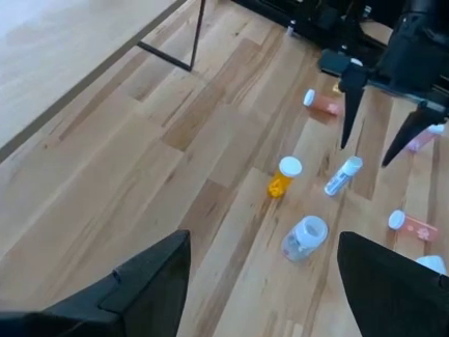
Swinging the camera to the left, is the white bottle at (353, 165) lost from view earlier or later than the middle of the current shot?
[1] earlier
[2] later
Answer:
[1]
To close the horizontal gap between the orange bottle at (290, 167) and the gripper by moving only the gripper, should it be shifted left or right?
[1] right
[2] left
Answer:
[1]
